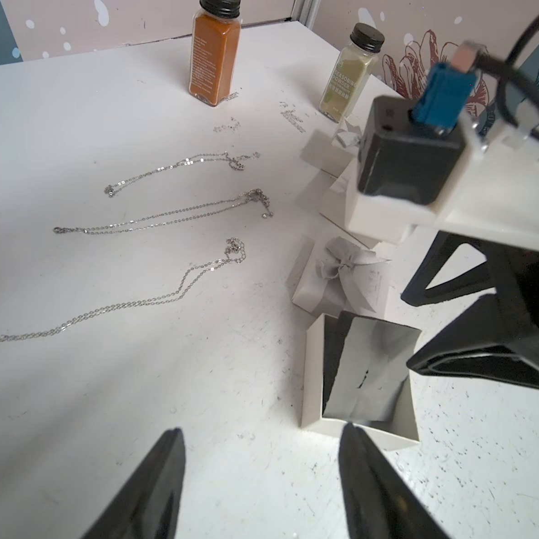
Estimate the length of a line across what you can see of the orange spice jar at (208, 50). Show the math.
Physical size ≈ 5.0 cm
Opposite edges: (192, 49), (235, 54)
Size in the image = √((235 − 192)² + (54 − 49)²) = 43 px
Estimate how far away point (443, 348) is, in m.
0.16
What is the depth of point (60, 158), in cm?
28.5
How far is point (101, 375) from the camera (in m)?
0.20
